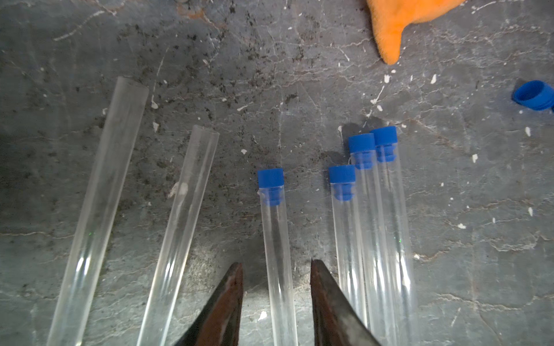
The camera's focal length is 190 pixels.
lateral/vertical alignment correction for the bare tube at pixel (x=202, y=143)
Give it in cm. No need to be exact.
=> 5 cm to the left, 4 cm up
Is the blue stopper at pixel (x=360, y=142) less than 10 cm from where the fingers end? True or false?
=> true
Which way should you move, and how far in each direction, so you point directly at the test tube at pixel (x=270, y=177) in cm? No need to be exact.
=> 0 cm to the left, 3 cm up
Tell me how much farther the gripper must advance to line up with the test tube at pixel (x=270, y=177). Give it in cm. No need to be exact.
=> 4 cm
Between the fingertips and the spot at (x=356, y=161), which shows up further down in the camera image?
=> the fingertips
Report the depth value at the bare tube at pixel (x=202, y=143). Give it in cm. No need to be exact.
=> 12 cm
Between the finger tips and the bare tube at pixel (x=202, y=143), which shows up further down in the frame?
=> the finger tips
